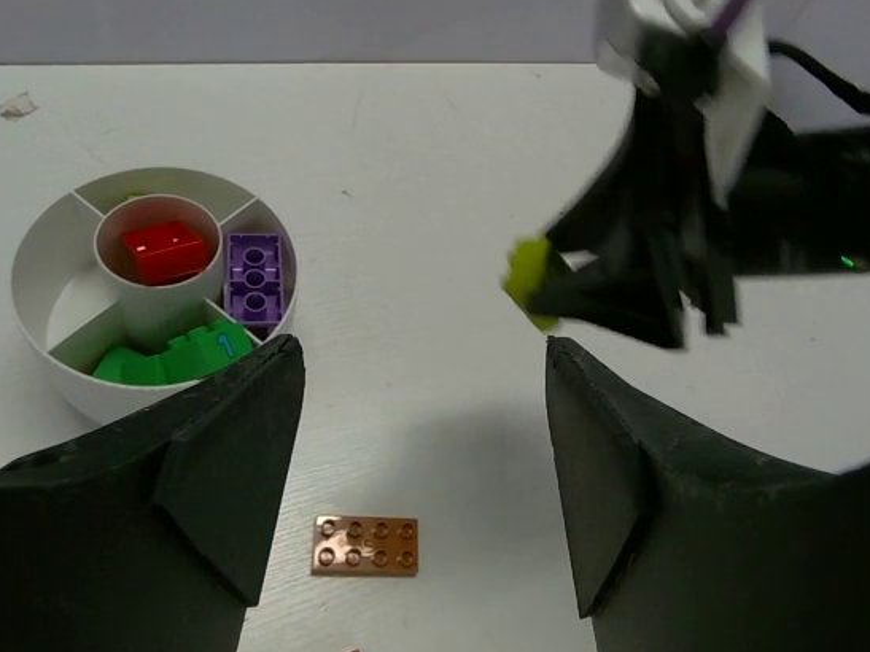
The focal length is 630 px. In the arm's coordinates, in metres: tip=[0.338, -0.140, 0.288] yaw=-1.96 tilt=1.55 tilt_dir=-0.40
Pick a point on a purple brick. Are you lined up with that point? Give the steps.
Purple brick: pixel (255, 279)
Going straight down, the gripper lands at: (297, 591)
Error right in the picture ≈ -0.056 m
Error up in the picture ≈ 0.153 m
Picture right, in the arm's axes = (cos(yaw), sin(yaw)) = (cos(-1.96), sin(-1.96)) = (-0.379, -0.925)
Picture up, in the arm's axes = (-sin(yaw), cos(yaw)) = (0.925, -0.379)
Move = error right · picture right + error up · picture up = -0.056 · (-0.379, -0.925) + 0.153 · (0.925, -0.379) = (0.163, -0.006) m
New position = tip + move = (0.338, -0.140) + (0.163, -0.006) = (0.501, -0.146) m
Distance to move = √(0.163² + (-0.006)²) = 0.163 m
Lined up (within 0.02 m)? 0.163 ≥ 0.02, so no
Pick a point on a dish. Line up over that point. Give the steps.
Dish: pixel (43, 255)
Going straight down, the gripper lands at: (297, 591)
Error right in the picture ≈ -0.175 m
Error up in the picture ≈ 0.149 m
Picture right, in the arm's axes = (cos(yaw), sin(yaw)) = (cos(-1.96), sin(-1.96)) = (-0.379, -0.925)
Picture up, in the arm's axes = (-sin(yaw), cos(yaw)) = (0.925, -0.379)
Move = error right · picture right + error up · picture up = -0.175 · (-0.379, -0.925) + 0.149 · (0.925, -0.379) = (0.204, 0.105) m
New position = tip + move = (0.338, -0.140) + (0.204, 0.105) = (0.542, -0.035) m
Distance to move = √(0.204² + 0.105²) = 0.229 m
Lined up before the move (within 0.02 m)? 0.229 ≥ 0.02, so no
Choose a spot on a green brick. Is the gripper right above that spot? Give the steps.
Green brick: pixel (163, 357)
Going straight down, the gripper lands at: (297, 591)
Error right in the picture ≈ -0.092 m
Error up in the picture ≈ 0.088 m
Picture right, in the arm's axes = (cos(yaw), sin(yaw)) = (cos(-1.96), sin(-1.96)) = (-0.379, -0.925)
Picture up, in the arm's axes = (-sin(yaw), cos(yaw)) = (0.925, -0.379)
Move = error right · picture right + error up · picture up = -0.092 · (-0.379, -0.925) + 0.088 · (0.925, -0.379) = (0.116, 0.052) m
New position = tip + move = (0.338, -0.140) + (0.116, 0.052) = (0.454, -0.088) m
Distance to move = √(0.116² + 0.052²) = 0.127 m
Lined up (within 0.02 m)? 0.127 ≥ 0.02, so no
